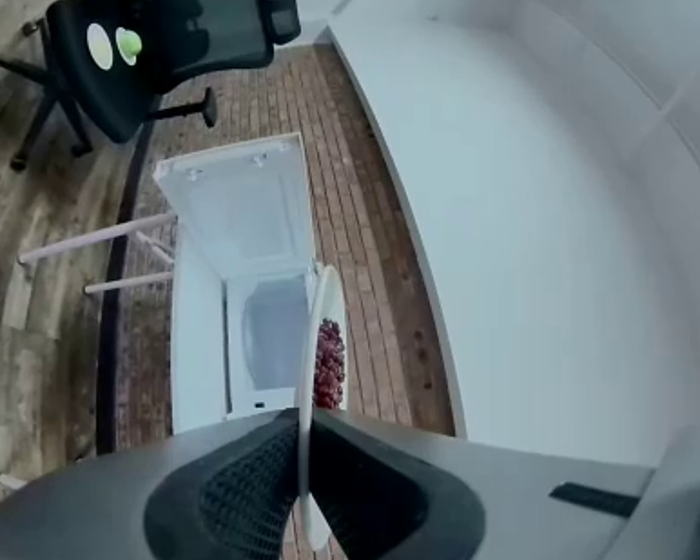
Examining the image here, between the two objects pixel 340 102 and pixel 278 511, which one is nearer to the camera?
pixel 278 511

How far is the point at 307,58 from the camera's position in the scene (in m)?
1.71

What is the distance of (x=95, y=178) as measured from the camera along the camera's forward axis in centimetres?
91.3

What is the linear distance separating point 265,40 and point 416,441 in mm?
1459

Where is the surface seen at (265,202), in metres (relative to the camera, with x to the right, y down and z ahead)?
(-0.145, -0.138, 0.450)

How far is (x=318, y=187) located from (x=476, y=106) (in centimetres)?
104.6

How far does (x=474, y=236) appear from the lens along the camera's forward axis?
1059 millimetres

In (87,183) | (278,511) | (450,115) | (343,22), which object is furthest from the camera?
(343,22)

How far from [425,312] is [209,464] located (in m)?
1.08

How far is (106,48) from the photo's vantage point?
478 millimetres

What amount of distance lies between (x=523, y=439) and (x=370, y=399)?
0.55 metres

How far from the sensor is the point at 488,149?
4.078 feet

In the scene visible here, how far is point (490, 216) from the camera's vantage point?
1099 mm

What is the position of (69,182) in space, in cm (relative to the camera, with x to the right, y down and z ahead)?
(-116.8, -42.1, 75.5)

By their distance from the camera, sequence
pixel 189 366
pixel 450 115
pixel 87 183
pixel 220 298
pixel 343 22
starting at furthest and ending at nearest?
pixel 343 22
pixel 450 115
pixel 87 183
pixel 220 298
pixel 189 366

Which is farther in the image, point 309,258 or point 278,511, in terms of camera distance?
point 309,258

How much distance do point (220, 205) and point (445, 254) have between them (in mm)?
832

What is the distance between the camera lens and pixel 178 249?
45.1 centimetres

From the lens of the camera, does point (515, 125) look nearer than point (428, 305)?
No

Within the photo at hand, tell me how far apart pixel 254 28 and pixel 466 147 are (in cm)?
111.9

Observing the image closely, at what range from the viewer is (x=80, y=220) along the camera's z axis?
823 millimetres

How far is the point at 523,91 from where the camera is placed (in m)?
1.49

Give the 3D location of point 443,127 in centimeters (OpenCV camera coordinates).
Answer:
(49.3, -76.4, 127.6)
